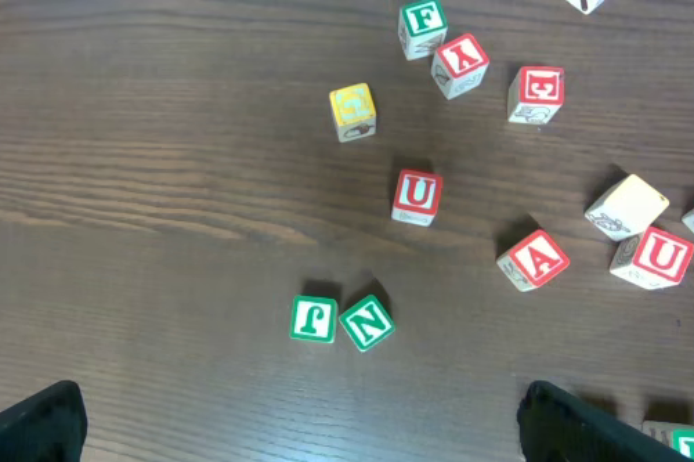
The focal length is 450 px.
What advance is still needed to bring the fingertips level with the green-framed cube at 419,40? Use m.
0.321 metres
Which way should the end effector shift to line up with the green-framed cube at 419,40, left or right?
Right
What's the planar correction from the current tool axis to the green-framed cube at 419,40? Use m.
Right by 0.097 metres, then up by 0.065 metres
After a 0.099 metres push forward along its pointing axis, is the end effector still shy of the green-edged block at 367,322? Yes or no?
Yes
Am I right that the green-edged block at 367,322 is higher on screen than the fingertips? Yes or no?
Yes
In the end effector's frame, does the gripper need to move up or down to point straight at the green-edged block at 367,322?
Down
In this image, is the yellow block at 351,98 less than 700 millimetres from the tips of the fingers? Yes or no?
Yes
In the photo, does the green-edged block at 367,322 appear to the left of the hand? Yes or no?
No
